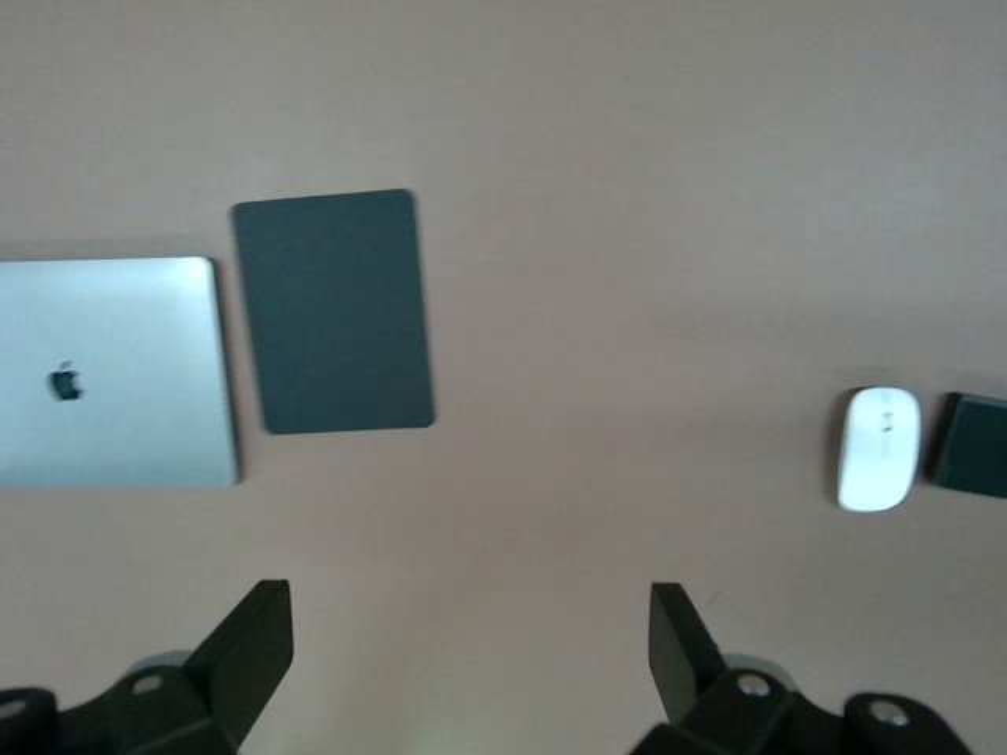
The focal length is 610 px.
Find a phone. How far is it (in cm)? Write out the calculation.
Pixel: (970, 444)
Opposite edges: (964, 491), (977, 397)
Apparent size = sqrt((977 - 964)^2 + (491 - 397)^2) = 95 px
Real size ≈ 8.4 cm
Depth = focal length * real size / apparent size = 610 * 8.4 / 95 = 53.9 cm
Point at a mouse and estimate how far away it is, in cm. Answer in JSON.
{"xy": [877, 447], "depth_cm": 51.6}
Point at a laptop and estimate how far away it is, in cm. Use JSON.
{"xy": [109, 373], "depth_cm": 55.1}
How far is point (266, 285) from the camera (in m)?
0.535
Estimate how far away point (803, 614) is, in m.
0.575
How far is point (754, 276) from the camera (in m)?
0.514
